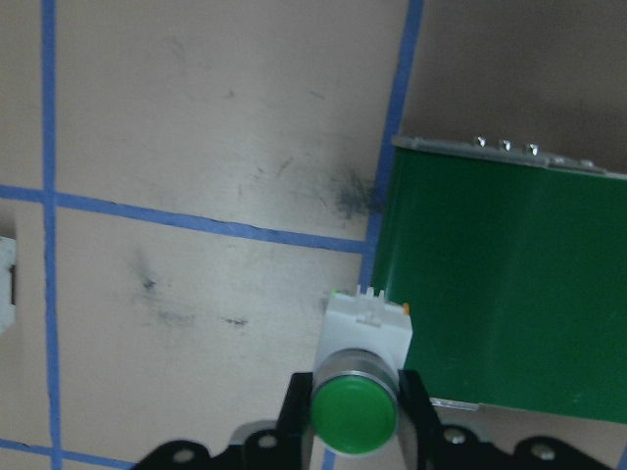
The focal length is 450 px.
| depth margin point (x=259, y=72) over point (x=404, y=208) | 5.3 cm |
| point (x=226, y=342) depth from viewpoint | 36.4 cm |
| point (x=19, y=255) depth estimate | 35.3 cm |
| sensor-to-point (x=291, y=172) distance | 32.3 cm |
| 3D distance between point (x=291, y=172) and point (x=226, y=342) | 14.7 cm |
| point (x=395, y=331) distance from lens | 16.1 cm |
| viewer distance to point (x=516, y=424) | 36.8 cm |
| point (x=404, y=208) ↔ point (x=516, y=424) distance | 23.5 cm |
